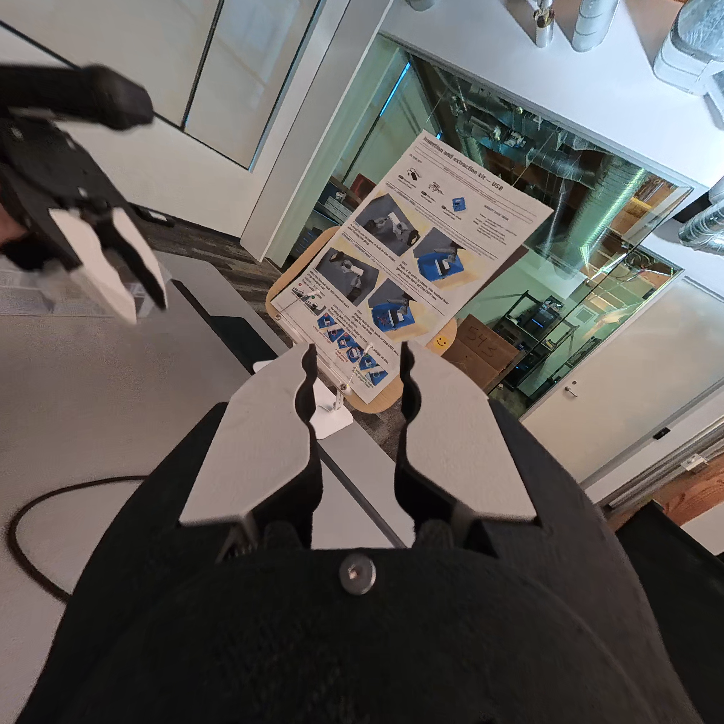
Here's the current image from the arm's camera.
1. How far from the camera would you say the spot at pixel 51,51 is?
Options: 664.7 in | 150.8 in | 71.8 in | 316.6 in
71.8 in
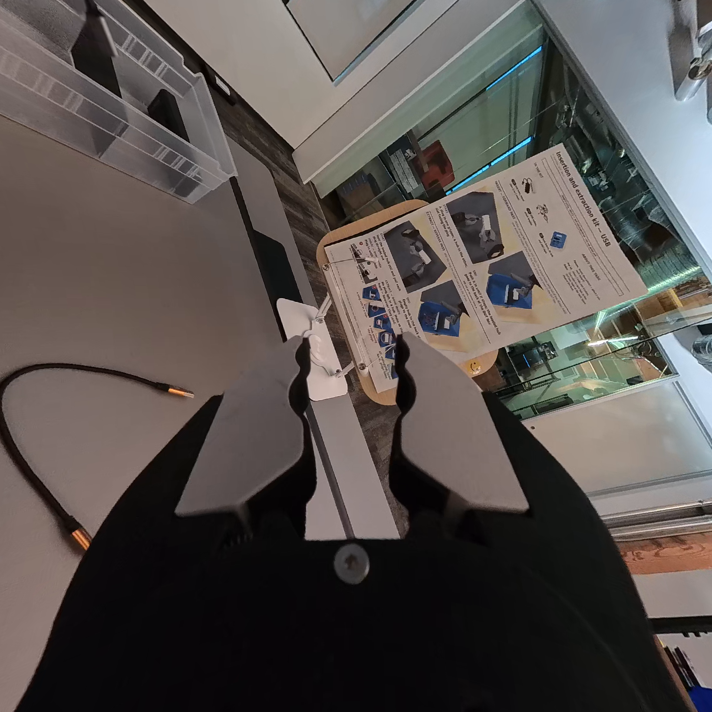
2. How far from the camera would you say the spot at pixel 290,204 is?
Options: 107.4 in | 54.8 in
107.4 in
